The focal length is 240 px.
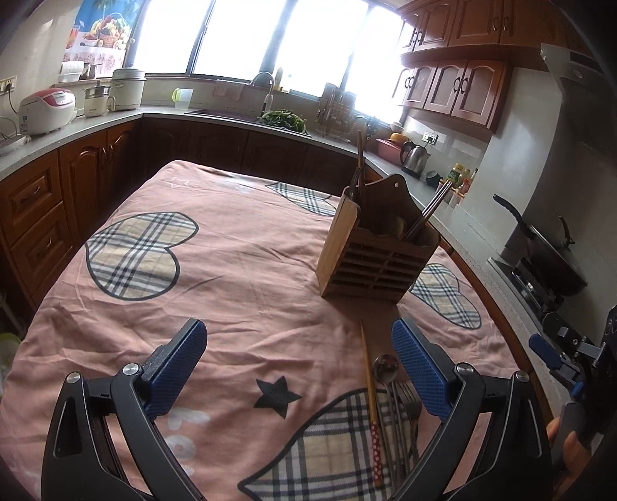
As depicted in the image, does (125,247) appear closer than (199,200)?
Yes

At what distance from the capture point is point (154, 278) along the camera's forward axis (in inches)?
10.30

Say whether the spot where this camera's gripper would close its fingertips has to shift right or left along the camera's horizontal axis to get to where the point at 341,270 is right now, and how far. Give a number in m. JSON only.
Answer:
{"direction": "right", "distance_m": 0.059}

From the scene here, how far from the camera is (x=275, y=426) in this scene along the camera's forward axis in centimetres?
17.5

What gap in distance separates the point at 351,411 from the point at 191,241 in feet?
1.050

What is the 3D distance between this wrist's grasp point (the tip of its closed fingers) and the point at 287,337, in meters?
0.145

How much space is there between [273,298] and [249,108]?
1.762 m

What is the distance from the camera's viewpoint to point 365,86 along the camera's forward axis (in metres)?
1.696

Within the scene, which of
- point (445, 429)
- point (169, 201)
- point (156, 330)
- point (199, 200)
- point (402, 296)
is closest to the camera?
point (445, 429)

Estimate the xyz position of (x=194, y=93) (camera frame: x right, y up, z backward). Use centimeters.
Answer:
(-81.7, 127.6, -145.7)

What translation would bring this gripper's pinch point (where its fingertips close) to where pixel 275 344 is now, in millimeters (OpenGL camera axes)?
(-23, -66, -117)

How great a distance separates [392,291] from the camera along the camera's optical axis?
0.355 metres

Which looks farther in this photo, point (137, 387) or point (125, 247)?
point (125, 247)

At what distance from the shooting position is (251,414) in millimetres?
177

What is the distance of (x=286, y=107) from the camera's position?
160.9cm

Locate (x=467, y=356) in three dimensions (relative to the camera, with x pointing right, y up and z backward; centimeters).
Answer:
(28.7, -17.4, -29.6)

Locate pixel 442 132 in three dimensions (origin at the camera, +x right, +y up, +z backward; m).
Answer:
(1.081, 0.898, -1.365)

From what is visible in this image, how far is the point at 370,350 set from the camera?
0.278 m

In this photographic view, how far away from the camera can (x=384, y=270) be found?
12.74 inches

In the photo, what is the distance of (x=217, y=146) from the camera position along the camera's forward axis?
125.6 centimetres

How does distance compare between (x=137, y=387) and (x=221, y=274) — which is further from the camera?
(x=221, y=274)

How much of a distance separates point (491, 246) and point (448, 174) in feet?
2.531

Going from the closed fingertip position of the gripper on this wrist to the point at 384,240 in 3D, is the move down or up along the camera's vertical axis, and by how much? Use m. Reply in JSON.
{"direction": "up", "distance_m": 0.050}

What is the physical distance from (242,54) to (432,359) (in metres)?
2.283

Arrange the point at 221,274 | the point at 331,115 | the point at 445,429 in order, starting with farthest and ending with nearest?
the point at 331,115
the point at 221,274
the point at 445,429

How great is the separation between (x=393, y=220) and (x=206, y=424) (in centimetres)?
32.1

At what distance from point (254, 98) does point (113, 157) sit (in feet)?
3.682
